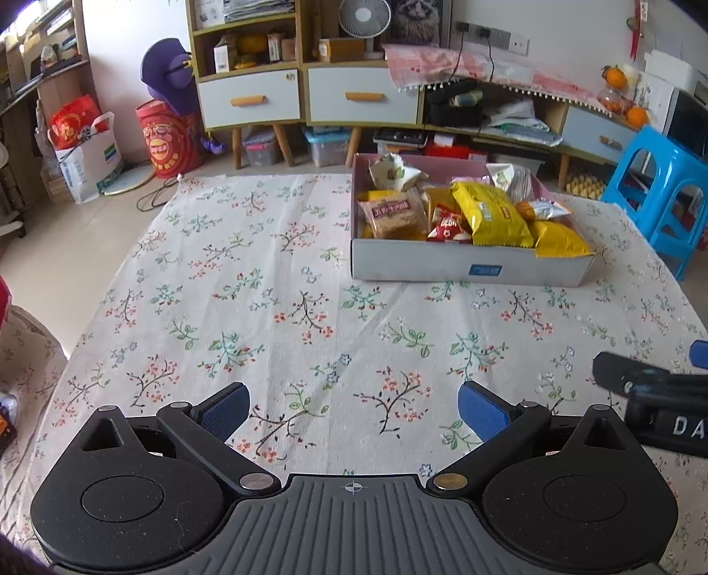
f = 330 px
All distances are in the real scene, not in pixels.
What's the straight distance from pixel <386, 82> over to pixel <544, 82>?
22.3 inches.
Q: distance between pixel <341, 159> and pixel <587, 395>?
45.1 inches.
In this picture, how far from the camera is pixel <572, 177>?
44.0 inches.
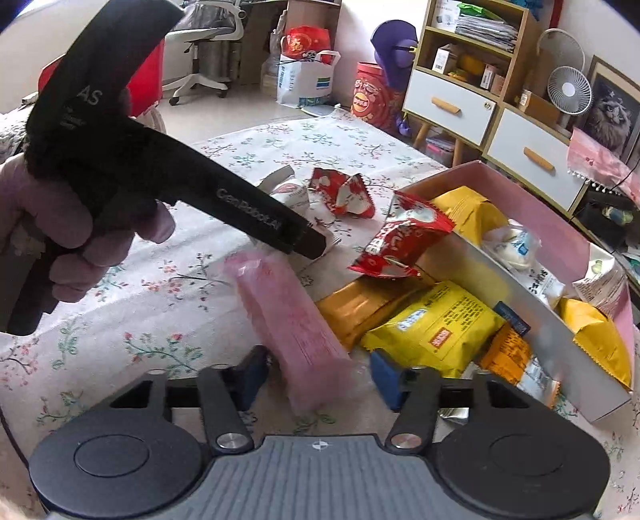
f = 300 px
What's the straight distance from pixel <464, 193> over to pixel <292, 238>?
7.4 inches.
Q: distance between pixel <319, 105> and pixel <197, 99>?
32.2 inches.
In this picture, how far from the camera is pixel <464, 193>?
9.4 inches.
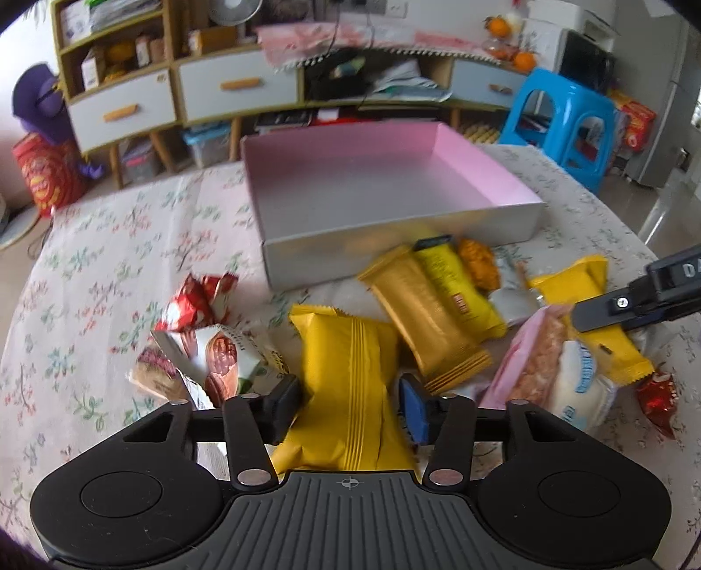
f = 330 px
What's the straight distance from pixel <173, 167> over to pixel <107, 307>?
38.1 inches.
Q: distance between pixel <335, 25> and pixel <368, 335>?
42.9 inches.
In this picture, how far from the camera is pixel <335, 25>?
30.3 inches.
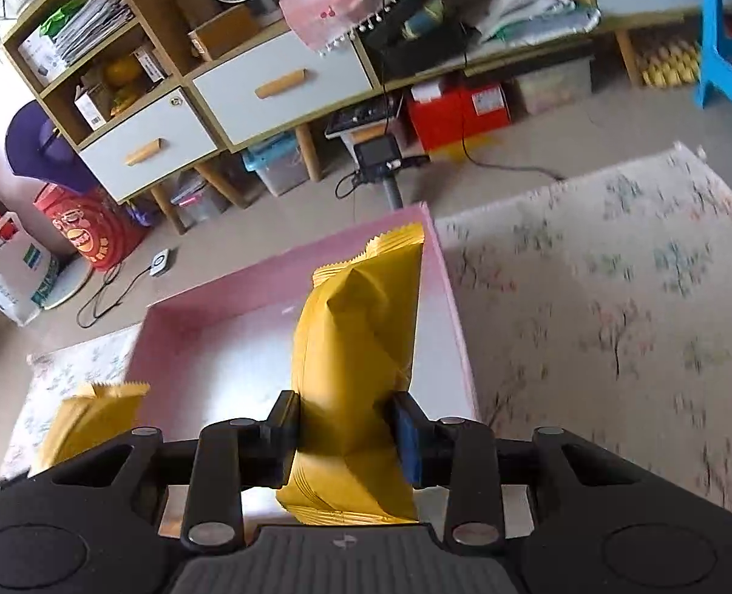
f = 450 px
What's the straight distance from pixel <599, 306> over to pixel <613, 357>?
1.5 inches.
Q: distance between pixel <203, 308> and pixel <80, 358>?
8.6 inches.
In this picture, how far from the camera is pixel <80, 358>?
17.5 inches.
